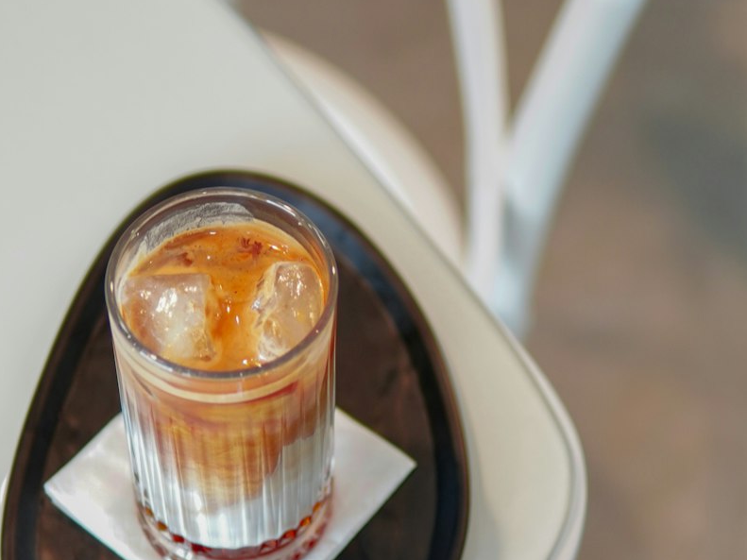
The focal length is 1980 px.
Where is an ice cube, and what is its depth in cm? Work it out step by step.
Position in the image: (286, 308)
Edge pixels: (266, 360), (302, 263)
Span in the image = sqrt((302 - 266)**2 + (360 - 263)**2) = 103 px
Actual span ~ 3.5 cm
Distance from the camera = focal length * actual span / span in the image = 1980 * 3.5 / 103 = 67.3 cm
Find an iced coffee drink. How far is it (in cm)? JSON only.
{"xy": [226, 379], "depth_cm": 64.2}
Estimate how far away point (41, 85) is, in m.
0.822
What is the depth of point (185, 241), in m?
0.689
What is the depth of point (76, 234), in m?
0.795
